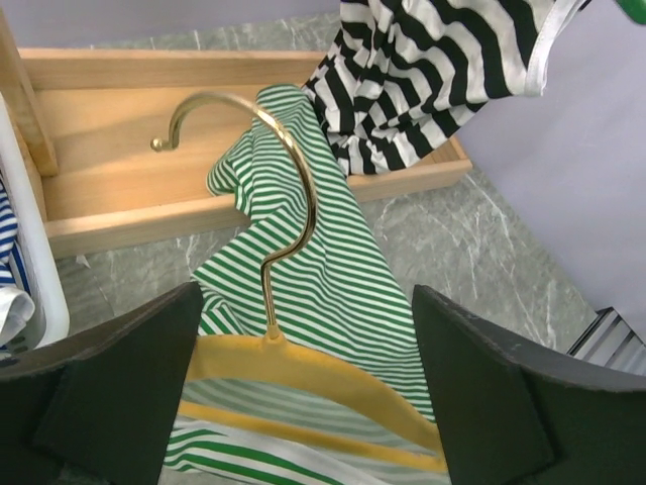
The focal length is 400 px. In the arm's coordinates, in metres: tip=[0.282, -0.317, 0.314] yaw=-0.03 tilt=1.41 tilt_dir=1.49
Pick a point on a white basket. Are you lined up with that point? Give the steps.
White basket: pixel (47, 327)
Going straight down, the gripper lands at: (213, 400)
Offset right in the image: about -0.133 m
Offset up in the image: about 0.026 m
Image right, in the arm's axes = (cos(yaw), sin(yaw)) = (cos(-0.03), sin(-0.03)) = (1.000, -0.030)
Image up, in the arm's axes = (-sin(yaw), cos(yaw)) = (0.030, 1.000)
Move = offset right * image right + offset up * image up = -0.133 * (1.000, -0.030) + 0.026 * (0.030, 1.000) = (-0.132, 0.030) m
New position = tip + move = (0.282, -0.317) + (-0.132, 0.030) = (0.150, -0.287) m
Distance to move = sqrt((-0.132)^2 + 0.030^2) = 0.135 m
Lined up (within 0.02 m)? 0.135 >= 0.02, so no
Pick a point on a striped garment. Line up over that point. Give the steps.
Striped garment: pixel (409, 68)
Going straight down, the gripper lands at: (213, 400)
Offset right in the image: about 0.141 m
Offset up in the image: about 0.332 m
Image right, in the arm's axes = (cos(yaw), sin(yaw)) = (cos(-0.03), sin(-0.03)) = (1.000, -0.030)
Image up, in the arm's axes = (-sin(yaw), cos(yaw)) = (0.030, 1.000)
Move = offset right * image right + offset up * image up = 0.141 * (1.000, -0.030) + 0.332 * (0.030, 1.000) = (0.151, 0.328) m
New position = tip + move = (0.282, -0.317) + (0.151, 0.328) = (0.433, 0.011) m
Distance to move = sqrt(0.151^2 + 0.328^2) = 0.361 m
Lined up already (within 0.02 m)? 0.361 >= 0.02, so no
